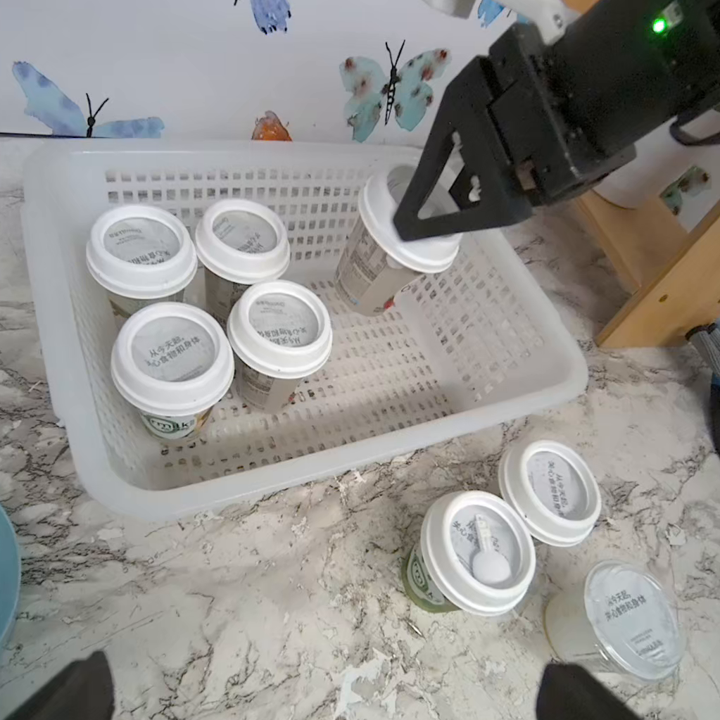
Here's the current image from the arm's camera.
Q1. The white basket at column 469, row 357, left of the hand or right of it?
A1. Right.

Q2. Straight-line distance, gripper fingertips to the yogurt cup at column 173, row 353? Use mm.
A2. ~219 millimeters.

Q3. how far forward along the gripper's axis is the white basket relative to the finger tips
Use mm.
A3. ~324 millimeters.

